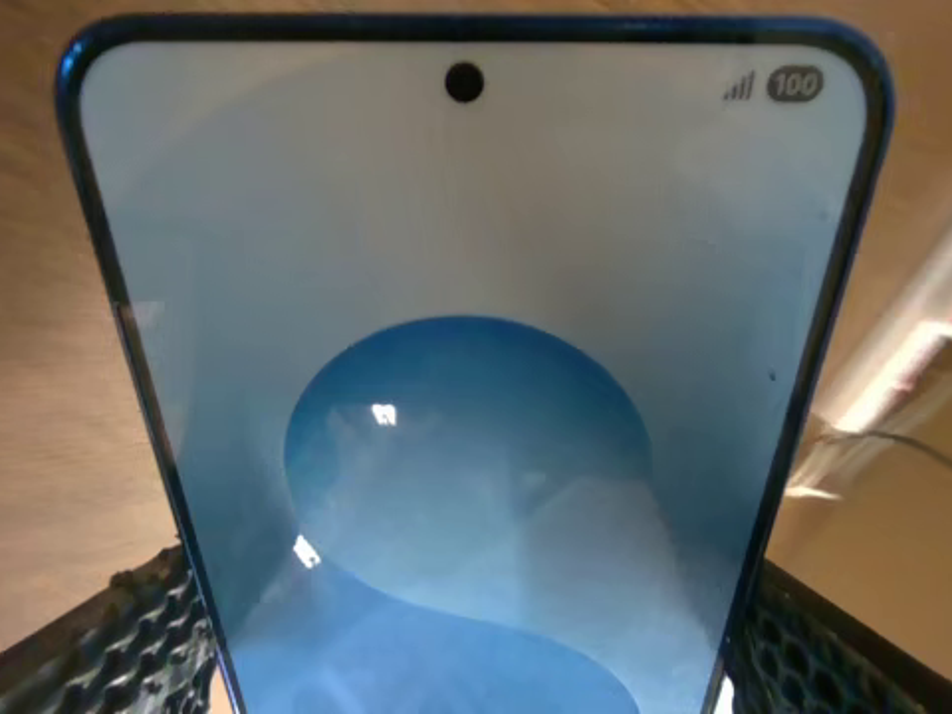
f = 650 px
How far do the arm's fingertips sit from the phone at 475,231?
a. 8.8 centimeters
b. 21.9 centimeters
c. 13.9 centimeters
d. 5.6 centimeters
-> d. 5.6 centimeters
